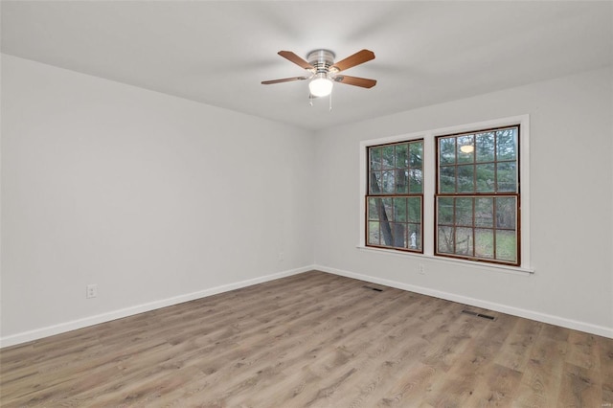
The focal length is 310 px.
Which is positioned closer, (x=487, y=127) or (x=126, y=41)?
(x=126, y=41)

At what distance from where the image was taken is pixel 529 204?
11.1ft

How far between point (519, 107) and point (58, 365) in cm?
492

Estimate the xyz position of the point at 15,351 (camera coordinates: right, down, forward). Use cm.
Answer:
(-242, 123, 262)

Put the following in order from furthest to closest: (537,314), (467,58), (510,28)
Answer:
(537,314) → (467,58) → (510,28)

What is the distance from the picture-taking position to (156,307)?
3.64 meters

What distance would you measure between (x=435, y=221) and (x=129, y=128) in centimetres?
386

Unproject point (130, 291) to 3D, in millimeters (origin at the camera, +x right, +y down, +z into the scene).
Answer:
(-1930, 962, 3455)

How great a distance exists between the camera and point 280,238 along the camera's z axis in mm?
5062

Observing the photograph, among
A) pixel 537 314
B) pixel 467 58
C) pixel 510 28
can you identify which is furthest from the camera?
pixel 537 314

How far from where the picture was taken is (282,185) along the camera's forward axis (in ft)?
16.7

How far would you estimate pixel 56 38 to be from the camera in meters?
2.45

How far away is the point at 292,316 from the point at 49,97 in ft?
10.5

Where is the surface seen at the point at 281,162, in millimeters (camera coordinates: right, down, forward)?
(-409, -671, 5070)

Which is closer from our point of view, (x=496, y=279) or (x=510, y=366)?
(x=510, y=366)

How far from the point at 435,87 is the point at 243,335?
3.26 metres

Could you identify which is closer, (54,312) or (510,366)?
(510,366)

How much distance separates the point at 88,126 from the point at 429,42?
129 inches

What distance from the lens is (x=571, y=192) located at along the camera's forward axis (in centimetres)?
314

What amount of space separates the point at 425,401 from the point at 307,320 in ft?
4.99

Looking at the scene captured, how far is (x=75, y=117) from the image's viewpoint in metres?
3.08

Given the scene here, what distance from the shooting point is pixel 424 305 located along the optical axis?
3.77m

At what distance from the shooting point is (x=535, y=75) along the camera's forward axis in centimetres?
312
